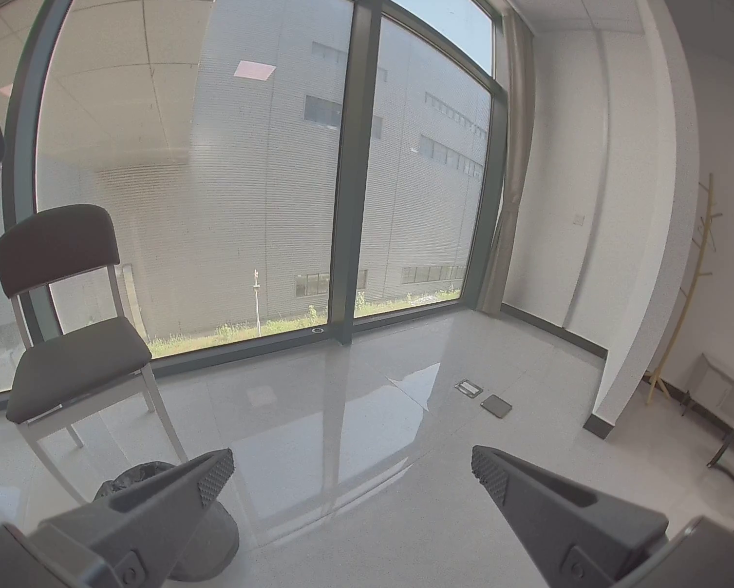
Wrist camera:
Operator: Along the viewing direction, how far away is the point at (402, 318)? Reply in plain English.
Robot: About 6.1 ft from the camera.
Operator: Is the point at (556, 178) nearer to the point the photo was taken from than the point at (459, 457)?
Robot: no
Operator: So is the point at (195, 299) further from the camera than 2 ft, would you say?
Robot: yes
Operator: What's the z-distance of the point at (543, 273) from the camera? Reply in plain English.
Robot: I'd say 6.8 ft.
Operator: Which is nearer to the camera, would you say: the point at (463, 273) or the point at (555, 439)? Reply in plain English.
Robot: The point at (555, 439) sits closer.
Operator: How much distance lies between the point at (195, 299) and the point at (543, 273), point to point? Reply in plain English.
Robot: That's roughly 8.7 ft.
